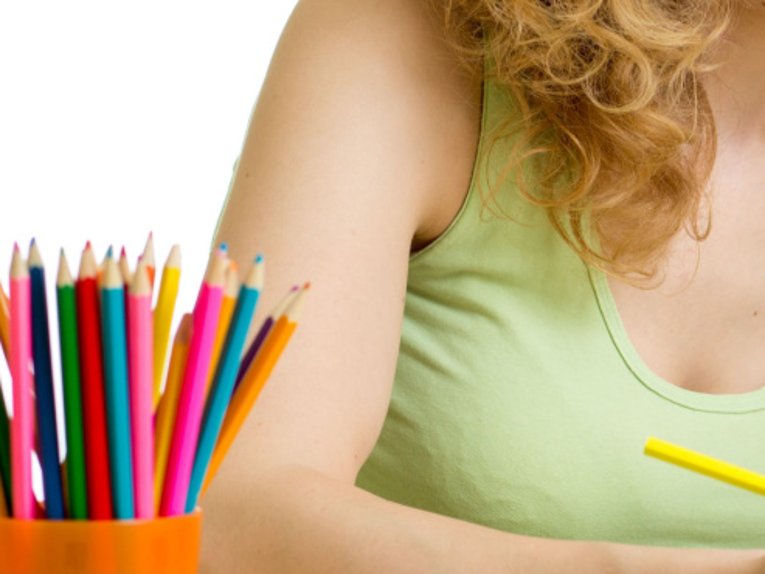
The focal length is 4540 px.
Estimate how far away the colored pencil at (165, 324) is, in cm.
171.6
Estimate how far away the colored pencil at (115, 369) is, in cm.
169.2
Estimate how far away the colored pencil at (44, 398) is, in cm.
170.0
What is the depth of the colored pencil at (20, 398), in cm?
169.6
